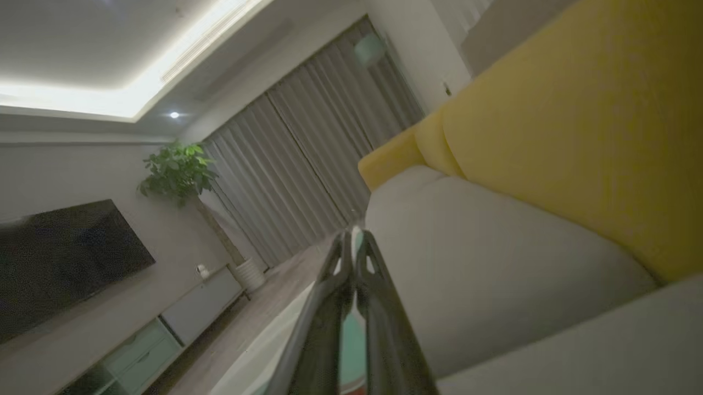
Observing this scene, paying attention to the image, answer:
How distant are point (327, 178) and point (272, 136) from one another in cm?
86.0

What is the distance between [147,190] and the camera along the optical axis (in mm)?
2789

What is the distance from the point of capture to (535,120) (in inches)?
20.21

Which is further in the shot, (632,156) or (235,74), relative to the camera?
(235,74)

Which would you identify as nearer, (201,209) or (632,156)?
(632,156)

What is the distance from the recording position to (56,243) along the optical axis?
1.83 m

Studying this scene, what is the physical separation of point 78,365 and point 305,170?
2.72 m

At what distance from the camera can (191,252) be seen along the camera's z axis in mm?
2885

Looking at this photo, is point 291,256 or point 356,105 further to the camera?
point 291,256

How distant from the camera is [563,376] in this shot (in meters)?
0.24

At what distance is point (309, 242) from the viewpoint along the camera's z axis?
12.418 ft

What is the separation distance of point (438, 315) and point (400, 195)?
42.85 inches

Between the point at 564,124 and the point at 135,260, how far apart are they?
291.0 cm

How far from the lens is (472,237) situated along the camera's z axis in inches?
24.00

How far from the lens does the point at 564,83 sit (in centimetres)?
39.9

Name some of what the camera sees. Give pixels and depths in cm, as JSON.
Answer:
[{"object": "low cabinet", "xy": [197, 306], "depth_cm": 233.4}, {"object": "television", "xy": [66, 258], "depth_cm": 183.9}, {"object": "potted plant", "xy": [176, 169], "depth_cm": 286.9}]

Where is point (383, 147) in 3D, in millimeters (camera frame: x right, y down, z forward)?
(304, -706, 2663)

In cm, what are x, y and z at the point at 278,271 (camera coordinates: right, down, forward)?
(-93.6, 66.3, 343.8)
